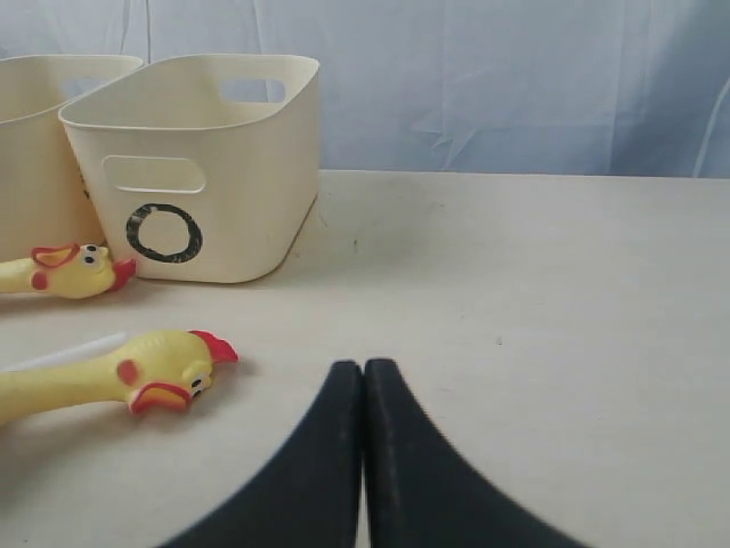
**Give the depth of the surface at (408, 218) relative to the camera. Measure in centimetres. Tell me briefly.**
Close to 58.7 centimetres.

**Which is closer to where the photo was taken from, the surface at (289, 233) or the surface at (299, 21)? Tell me briefly.**
The surface at (289, 233), it seems.

**Depth to the surface at (610, 348), please. Measure in centimetres. Answer in a sentence.**
The depth is 40.9 centimetres.

**How far would I have to move to get from the surface at (720, 30) to the surface at (216, 198) in a straight line (centimetres)? Tell me briefly.**
Looks like 61.8 centimetres.

**How far is the surface at (610, 348) to the surface at (299, 21) (centimetres)? Tell me briefly.**
Looks like 56.5 centimetres.

**how much deeper in the frame is the surface at (634, 247) than the surface at (216, 198)
Measure in centimetres. Answer in a sentence.**
It's 9.5 centimetres farther away.

**Find the depth of the surface at (720, 30). Measure in centimetres. Answer in a sentence.**
The depth is 66.2 centimetres.

